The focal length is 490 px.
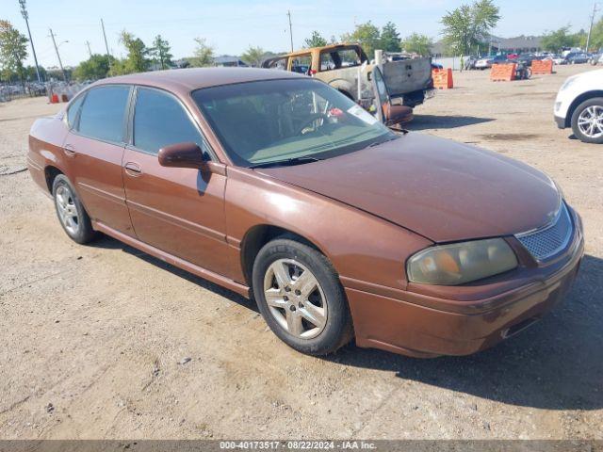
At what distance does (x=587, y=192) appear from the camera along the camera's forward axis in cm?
565

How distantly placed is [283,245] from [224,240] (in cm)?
53

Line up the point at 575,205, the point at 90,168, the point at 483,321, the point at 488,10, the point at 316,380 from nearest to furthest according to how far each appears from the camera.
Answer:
the point at 483,321, the point at 316,380, the point at 90,168, the point at 575,205, the point at 488,10

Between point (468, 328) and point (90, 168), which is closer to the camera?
point (468, 328)

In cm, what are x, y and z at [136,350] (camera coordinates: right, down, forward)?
(-107, 81, 313)

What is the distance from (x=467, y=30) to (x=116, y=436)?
7697 cm

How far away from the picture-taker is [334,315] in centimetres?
263

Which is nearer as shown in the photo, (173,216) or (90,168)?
(173,216)

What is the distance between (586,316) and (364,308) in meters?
1.65

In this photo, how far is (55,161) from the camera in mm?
4723

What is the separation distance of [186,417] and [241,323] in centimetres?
92

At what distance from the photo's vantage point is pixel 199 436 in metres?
2.38

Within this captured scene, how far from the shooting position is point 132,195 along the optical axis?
12.3ft

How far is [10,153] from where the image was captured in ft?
36.9

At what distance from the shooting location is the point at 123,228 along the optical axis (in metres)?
4.11

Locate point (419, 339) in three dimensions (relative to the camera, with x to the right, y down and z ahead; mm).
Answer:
(584, 561, 2396)

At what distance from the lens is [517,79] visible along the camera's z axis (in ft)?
89.8

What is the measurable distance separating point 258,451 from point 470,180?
73.8 inches

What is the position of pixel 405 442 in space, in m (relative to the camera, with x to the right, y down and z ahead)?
(0.49, 1.01, 2.26)

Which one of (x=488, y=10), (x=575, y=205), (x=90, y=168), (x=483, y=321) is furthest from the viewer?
(x=488, y=10)

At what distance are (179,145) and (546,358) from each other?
252 cm

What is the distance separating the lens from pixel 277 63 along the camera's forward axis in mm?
12328

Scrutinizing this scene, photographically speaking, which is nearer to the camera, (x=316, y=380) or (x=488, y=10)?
(x=316, y=380)
